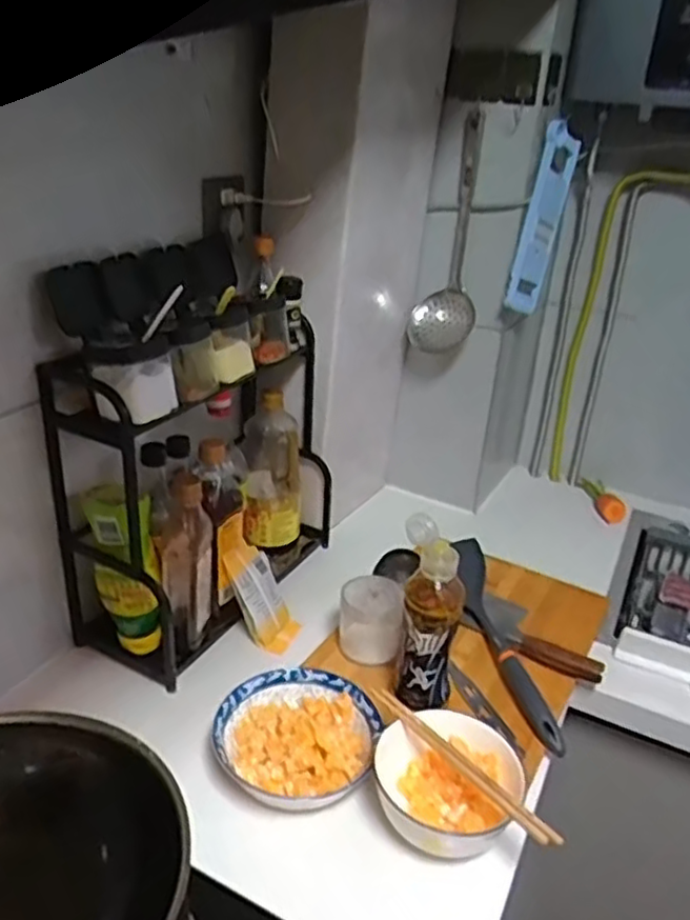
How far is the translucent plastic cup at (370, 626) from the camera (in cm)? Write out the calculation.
Endpoints: (370, 574), (370, 666)
True size ≈ 11.9 cm
Size in pixels = 666 − 574 = 92 px
Focal length ≈ 720 px
Depth = focal length × true size / size in pixels = 720 × 11.9 / 92 = 93.1 cm
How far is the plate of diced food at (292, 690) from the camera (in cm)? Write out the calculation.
Endpoints: (209, 733), (381, 733)
True size ≈ 18.9 cm
Size in pixels = 381 − 209 = 172 px
Depth = focal length × true size / size in pixels = 720 × 18.9 / 172 = 79.1 cm
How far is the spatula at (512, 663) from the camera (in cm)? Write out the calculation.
Endpoints: (457, 540), (551, 752)
True size ≈ 30.5 cm
Size in pixels = √((551 − 457)² + (752 − 540)²) = 232 px
Depth = focal length × true size / size in pixels = 720 × 30.5 / 232 = 94.7 cm
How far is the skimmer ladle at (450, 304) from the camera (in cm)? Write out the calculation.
Endpoints: (482, 110), (414, 348)
True size ≈ 38.3 cm
Size in pixels = √((482 − 414)² + (348 − 110)²) = 248 px
Depth = focal length × true size / size in pixels = 720 × 38.3 / 248 = 111.2 cm
